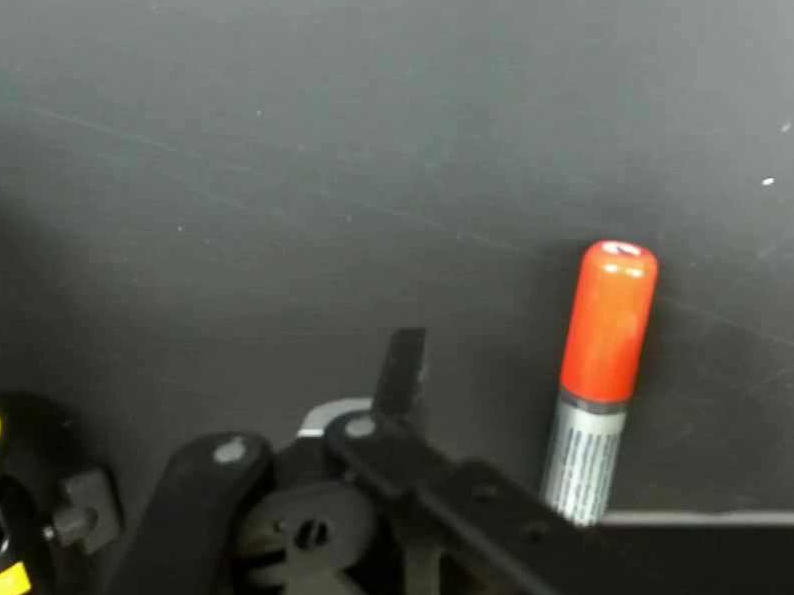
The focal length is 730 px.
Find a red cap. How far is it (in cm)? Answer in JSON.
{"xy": [620, 264], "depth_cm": 17.0}
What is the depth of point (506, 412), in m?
0.197
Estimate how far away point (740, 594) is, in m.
0.083
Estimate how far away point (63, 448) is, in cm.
20.3
